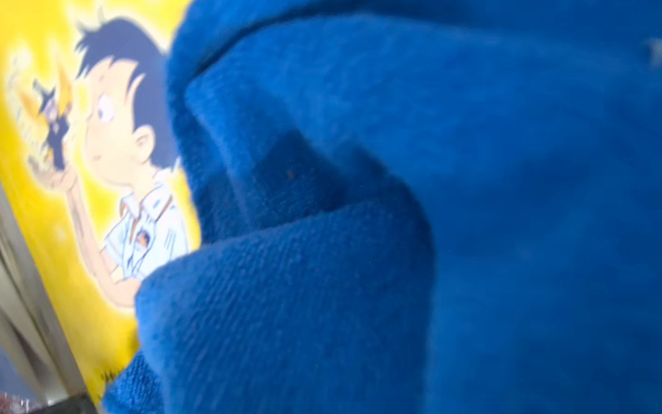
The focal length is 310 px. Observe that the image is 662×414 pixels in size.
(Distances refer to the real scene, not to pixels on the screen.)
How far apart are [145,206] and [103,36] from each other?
0.049 meters

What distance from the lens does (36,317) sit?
0.467 feet

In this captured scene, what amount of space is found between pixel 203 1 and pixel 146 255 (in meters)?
0.078

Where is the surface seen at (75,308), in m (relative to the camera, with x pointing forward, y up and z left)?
(0.121, -0.042, 0.113)

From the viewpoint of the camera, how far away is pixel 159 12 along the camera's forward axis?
0.251ft

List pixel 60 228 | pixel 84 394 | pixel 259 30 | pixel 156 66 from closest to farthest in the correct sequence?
pixel 259 30 < pixel 156 66 < pixel 60 228 < pixel 84 394

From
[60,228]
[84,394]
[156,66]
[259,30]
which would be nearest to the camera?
[259,30]

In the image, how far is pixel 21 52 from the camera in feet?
0.305

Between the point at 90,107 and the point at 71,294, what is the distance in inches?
3.18

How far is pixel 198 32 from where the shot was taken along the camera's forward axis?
0.233 feet

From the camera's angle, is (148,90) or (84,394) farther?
(84,394)

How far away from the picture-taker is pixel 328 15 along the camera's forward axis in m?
0.062

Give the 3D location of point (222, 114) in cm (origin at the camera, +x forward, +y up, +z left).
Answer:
(6.9, 2.0, 2.5)

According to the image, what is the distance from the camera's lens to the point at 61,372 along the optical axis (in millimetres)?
152

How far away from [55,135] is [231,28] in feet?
0.267

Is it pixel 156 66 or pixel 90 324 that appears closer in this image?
pixel 156 66

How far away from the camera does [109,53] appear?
0.284 ft

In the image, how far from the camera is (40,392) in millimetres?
165

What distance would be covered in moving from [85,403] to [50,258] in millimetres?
75

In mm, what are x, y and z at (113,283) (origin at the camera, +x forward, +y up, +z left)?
(108, -28, 84)

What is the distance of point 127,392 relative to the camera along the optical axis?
0.092 metres

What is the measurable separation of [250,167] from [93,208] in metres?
0.074

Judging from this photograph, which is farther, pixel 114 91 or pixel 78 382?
pixel 78 382
